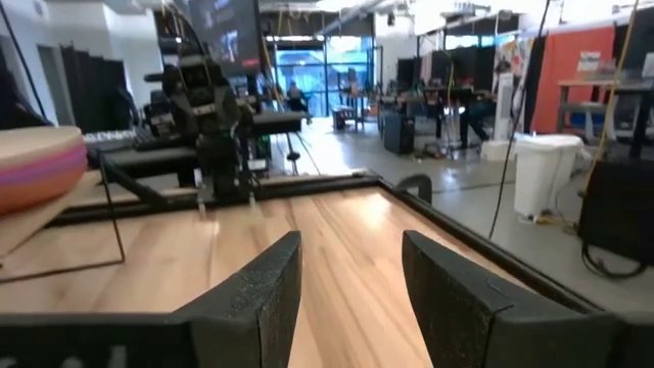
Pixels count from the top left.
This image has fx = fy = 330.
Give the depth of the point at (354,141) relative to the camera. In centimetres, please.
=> 560.0cm, roughly.
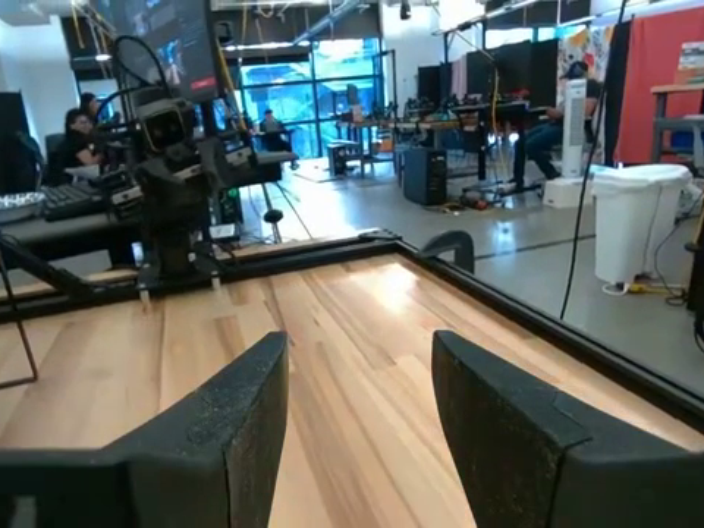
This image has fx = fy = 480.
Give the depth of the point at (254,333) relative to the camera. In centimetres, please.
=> 56.7cm, roughly.
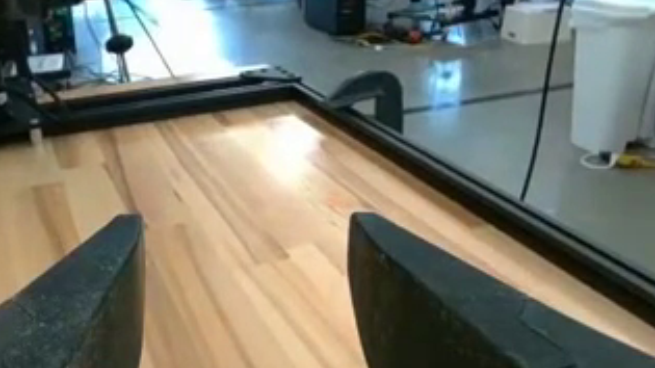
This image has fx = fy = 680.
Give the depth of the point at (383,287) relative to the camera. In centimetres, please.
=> 9.6cm, roughly.
